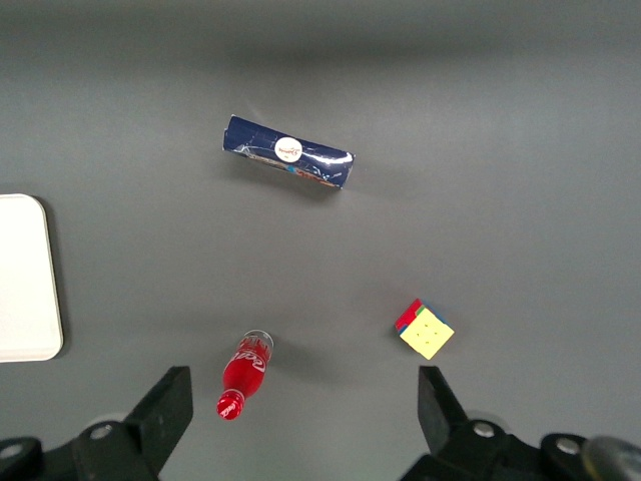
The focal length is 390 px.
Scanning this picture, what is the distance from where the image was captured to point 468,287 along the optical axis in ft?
1.976

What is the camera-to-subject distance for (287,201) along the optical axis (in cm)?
59.0

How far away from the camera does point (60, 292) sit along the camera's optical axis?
2.008 ft

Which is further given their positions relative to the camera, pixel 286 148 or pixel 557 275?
pixel 557 275

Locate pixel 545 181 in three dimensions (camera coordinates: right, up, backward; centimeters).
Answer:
(33.4, 9.0, -58.2)

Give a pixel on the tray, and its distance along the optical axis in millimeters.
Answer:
[25,281], 608 millimeters

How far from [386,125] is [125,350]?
0.544 metres

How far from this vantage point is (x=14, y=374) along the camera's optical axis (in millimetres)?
630

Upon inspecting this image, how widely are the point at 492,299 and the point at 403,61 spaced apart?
38.7cm

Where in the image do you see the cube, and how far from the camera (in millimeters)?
(424,330), 555 millimeters

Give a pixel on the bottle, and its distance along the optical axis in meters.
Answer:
(242, 376), 0.487 meters

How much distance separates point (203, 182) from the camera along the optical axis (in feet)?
1.930

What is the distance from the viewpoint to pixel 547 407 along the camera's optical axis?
625 millimetres

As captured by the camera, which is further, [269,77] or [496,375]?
[496,375]

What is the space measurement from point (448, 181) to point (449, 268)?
0.133 meters

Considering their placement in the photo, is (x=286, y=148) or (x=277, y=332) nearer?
(x=286, y=148)

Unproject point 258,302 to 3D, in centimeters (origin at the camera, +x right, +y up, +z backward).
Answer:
(-10.5, -9.7, -61.0)

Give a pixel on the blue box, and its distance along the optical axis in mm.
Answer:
(287, 152), 459 mm

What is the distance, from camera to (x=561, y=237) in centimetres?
59.1

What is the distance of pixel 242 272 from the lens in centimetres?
60.4

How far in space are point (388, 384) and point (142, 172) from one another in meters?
0.510
